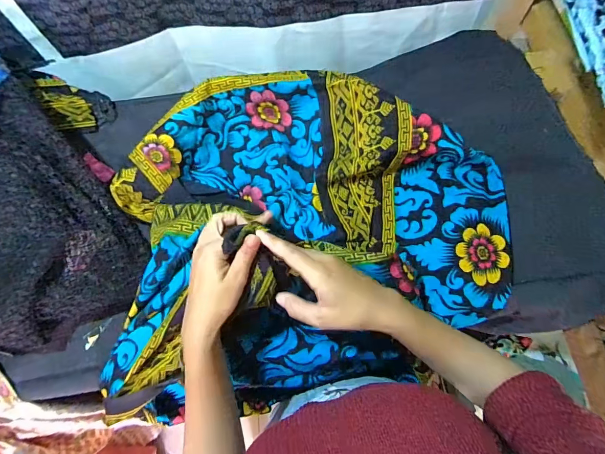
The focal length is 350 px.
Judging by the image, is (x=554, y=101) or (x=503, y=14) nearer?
(x=554, y=101)

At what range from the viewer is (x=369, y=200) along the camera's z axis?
1.769 feet

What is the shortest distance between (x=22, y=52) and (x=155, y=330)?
0.613 meters

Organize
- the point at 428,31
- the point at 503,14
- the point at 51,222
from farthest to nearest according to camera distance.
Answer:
the point at 428,31 → the point at 503,14 → the point at 51,222

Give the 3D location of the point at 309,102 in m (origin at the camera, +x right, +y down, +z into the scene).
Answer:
(0.013, -0.205, 0.576)

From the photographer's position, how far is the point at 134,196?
1.738 feet

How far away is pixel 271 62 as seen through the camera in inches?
32.66

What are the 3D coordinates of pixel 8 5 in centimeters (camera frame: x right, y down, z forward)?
(-50.2, -37.9, 61.8)

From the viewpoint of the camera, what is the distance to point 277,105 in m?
0.591

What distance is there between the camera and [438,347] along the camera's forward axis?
0.362 m

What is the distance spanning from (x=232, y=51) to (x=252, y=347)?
668mm

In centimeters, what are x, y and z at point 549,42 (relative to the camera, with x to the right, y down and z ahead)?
(46.0, -34.2, 63.6)

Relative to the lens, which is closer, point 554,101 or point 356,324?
point 356,324

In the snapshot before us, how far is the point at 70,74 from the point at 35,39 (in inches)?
3.02

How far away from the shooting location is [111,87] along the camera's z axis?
0.790 meters

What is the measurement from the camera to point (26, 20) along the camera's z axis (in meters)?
0.646

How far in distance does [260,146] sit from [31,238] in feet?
1.118

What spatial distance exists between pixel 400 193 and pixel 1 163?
55.2cm

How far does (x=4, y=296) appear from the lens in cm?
43.2

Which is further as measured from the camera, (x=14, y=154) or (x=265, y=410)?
(x=265, y=410)

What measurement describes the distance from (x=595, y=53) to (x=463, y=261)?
0.911ft

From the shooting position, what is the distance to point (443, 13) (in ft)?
2.447

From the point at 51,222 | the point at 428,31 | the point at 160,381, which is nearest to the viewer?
the point at 160,381
